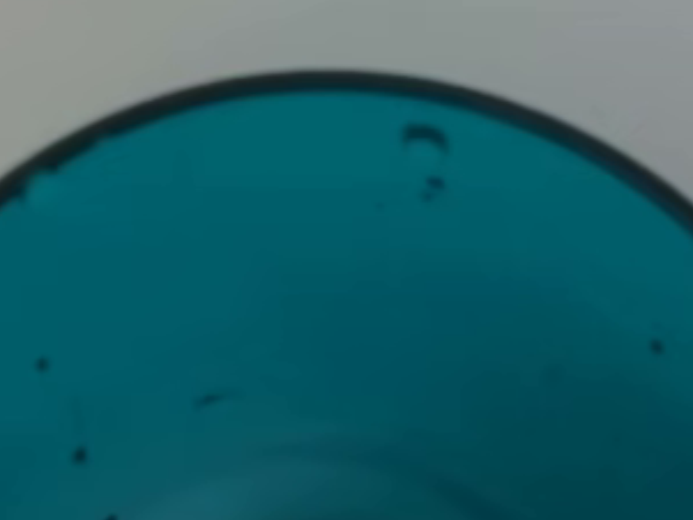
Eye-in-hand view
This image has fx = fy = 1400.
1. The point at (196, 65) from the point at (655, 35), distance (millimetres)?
about 69 mm
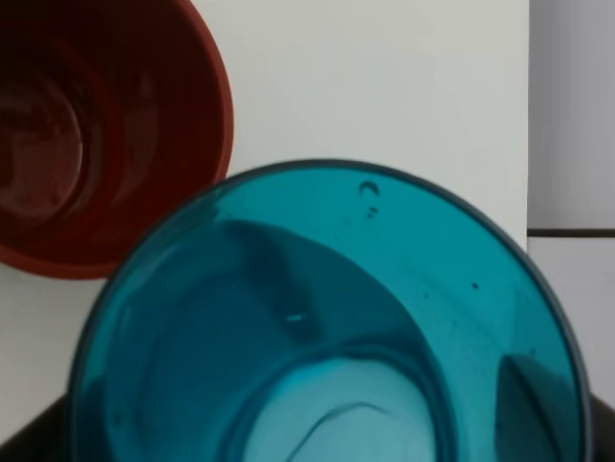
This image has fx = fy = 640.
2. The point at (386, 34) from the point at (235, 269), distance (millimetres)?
about 229 mm
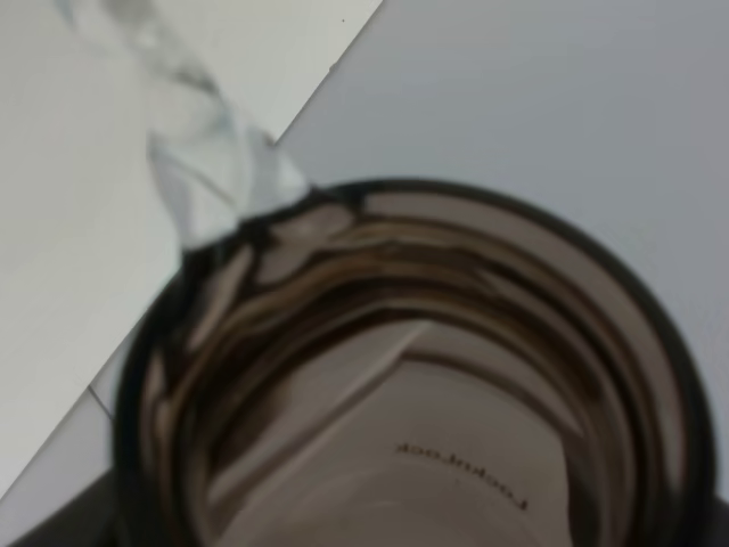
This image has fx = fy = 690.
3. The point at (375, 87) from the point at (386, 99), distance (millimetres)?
about 8 mm
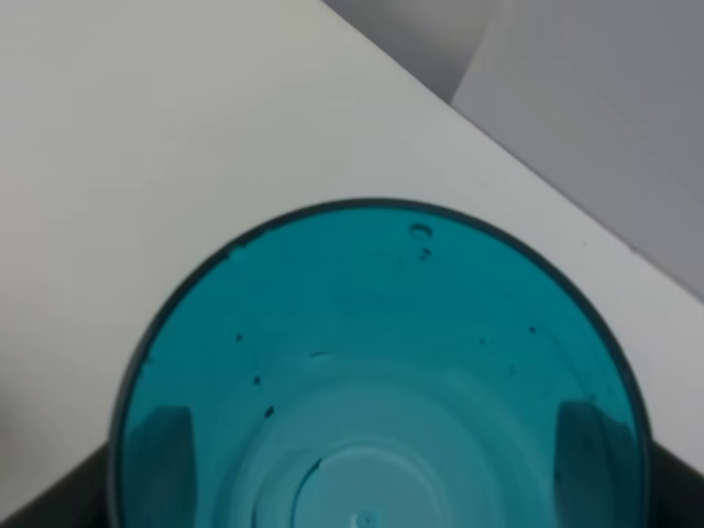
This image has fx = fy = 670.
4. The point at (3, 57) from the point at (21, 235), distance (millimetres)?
about 97 mm
